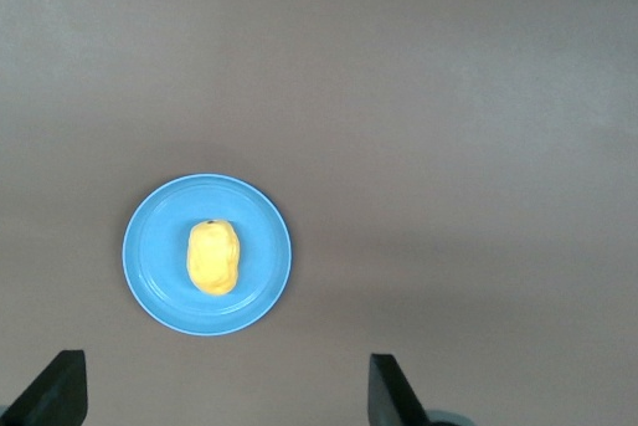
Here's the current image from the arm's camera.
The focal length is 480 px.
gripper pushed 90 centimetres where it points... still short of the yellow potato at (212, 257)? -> No
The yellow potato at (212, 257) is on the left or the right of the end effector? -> left
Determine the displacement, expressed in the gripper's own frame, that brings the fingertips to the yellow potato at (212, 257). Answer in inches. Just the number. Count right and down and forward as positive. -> -1.7, 2.4, 14.6
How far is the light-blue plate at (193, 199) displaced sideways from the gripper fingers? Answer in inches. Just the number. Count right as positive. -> -2.7
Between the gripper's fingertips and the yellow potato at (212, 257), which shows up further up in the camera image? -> The yellow potato at (212, 257)
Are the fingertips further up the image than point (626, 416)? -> Yes
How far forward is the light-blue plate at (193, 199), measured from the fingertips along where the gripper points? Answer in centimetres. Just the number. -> 41.4
